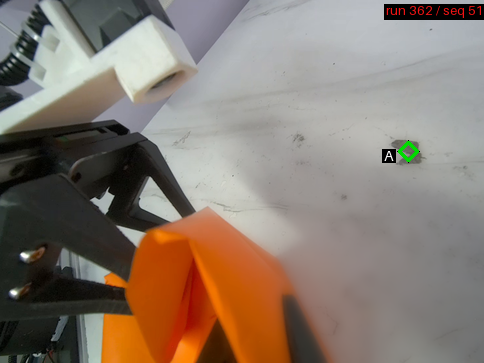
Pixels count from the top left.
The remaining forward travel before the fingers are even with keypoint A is 5.6 in.
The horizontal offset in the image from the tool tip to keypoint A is 5.9 in right.
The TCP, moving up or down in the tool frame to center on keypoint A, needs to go 0.5 in up.
